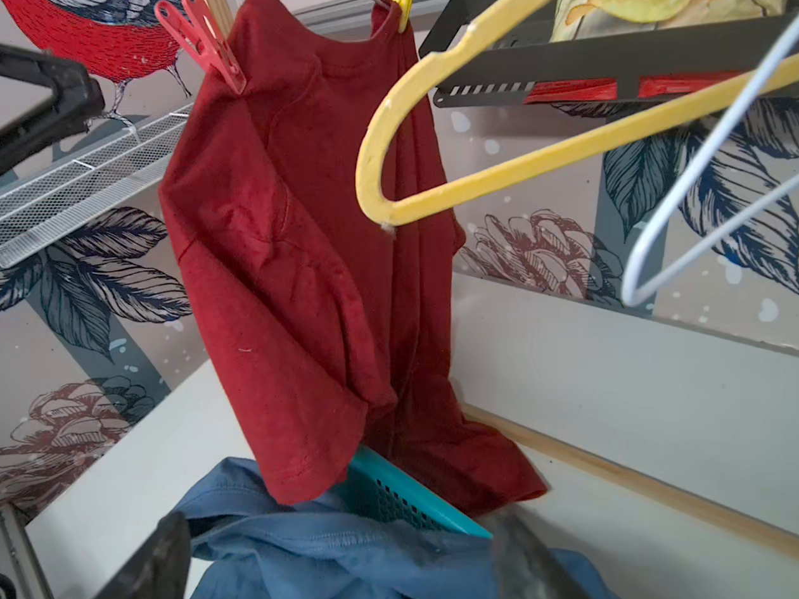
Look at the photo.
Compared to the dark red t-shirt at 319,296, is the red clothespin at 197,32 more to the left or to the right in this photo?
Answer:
Left.
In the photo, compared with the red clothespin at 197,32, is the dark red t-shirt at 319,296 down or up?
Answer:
Down.
